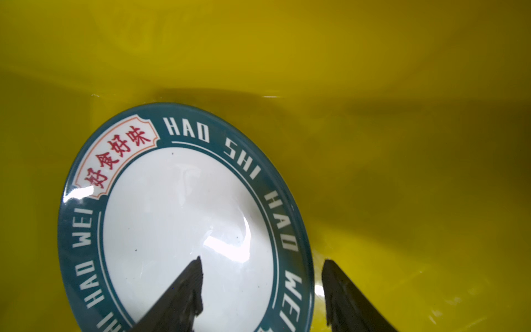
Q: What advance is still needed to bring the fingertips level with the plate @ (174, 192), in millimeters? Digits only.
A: 54
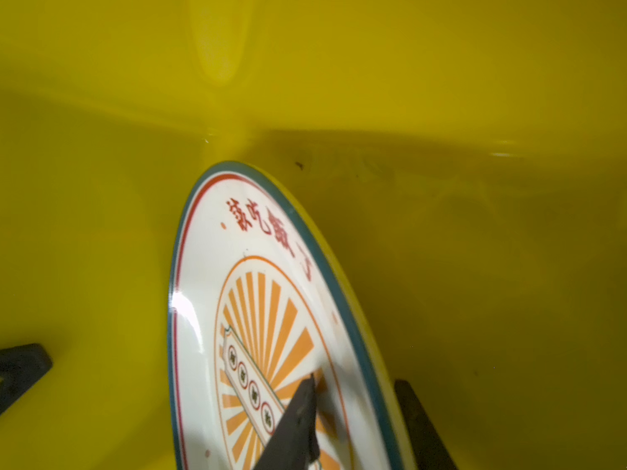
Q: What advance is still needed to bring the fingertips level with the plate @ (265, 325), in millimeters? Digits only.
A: 34
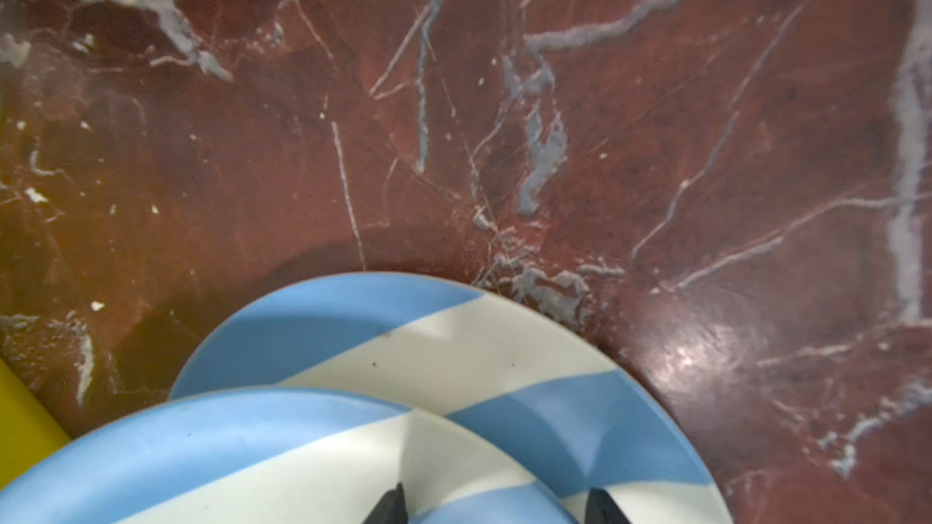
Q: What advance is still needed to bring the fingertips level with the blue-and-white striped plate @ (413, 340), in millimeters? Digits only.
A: 26
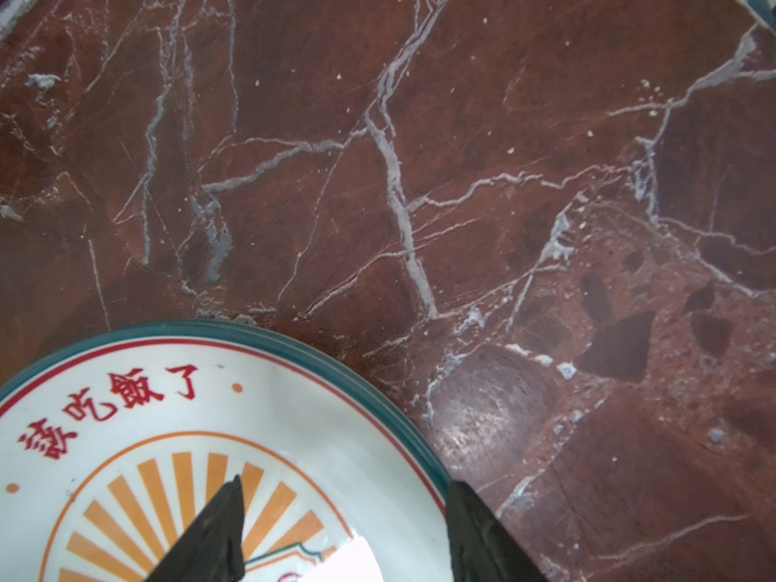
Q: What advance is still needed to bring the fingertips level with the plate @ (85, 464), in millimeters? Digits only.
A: 26
